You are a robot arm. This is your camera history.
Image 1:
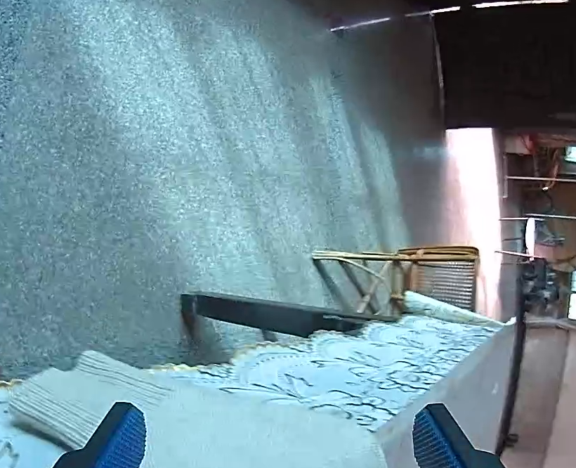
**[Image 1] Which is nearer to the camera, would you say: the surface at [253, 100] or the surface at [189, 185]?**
the surface at [189, 185]

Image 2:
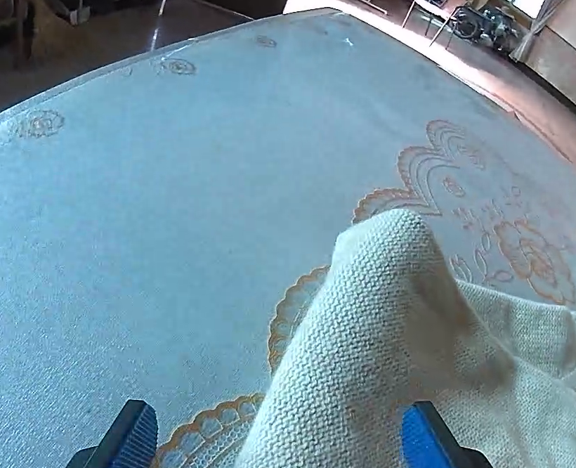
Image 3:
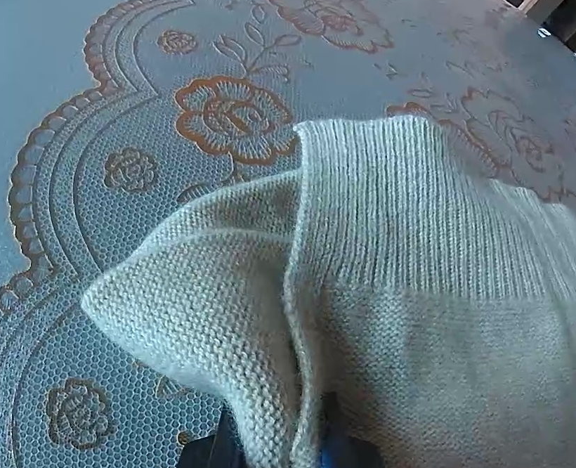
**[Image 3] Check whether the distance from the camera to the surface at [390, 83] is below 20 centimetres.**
no

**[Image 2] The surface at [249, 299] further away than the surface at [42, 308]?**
yes

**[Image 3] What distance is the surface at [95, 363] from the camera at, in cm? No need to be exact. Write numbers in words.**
twelve centimetres

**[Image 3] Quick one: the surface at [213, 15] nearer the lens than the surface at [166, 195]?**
no

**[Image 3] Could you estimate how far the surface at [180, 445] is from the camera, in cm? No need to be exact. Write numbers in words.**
twelve centimetres

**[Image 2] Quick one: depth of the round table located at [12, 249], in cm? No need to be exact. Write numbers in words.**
fifteen centimetres

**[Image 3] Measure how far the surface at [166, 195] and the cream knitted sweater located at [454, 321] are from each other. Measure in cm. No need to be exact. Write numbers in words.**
twelve centimetres

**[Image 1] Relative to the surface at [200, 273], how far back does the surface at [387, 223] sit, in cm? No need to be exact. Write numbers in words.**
eighty-seven centimetres

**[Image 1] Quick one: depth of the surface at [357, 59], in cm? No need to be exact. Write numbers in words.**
one hundred seventy-four centimetres

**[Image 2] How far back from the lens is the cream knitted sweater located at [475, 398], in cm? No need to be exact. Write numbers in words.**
seventeen centimetres

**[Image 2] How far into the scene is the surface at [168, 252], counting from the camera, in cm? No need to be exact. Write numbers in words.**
seventeen centimetres

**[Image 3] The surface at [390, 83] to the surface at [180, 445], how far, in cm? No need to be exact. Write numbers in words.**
twenty-four centimetres

